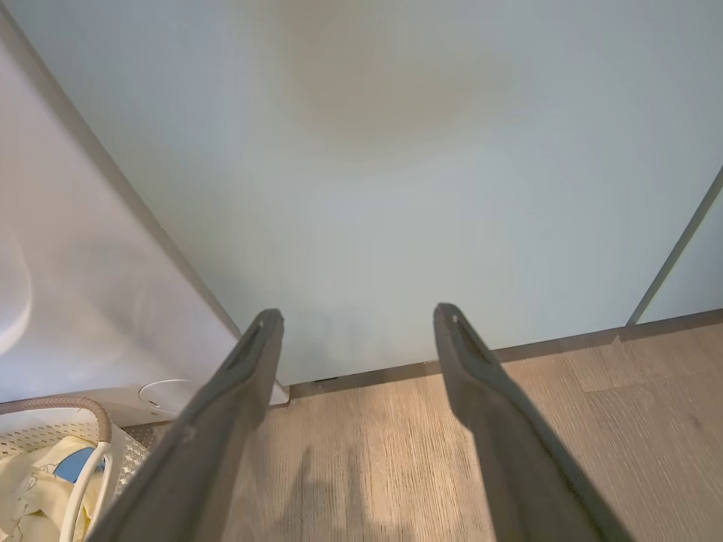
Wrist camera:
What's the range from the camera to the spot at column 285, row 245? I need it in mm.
About 278 millimeters.

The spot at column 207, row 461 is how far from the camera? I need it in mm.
About 63 millimeters.

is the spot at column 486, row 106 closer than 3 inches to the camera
No.

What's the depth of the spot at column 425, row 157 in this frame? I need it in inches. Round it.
About 9 inches.

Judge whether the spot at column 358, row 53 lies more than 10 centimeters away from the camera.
Yes.

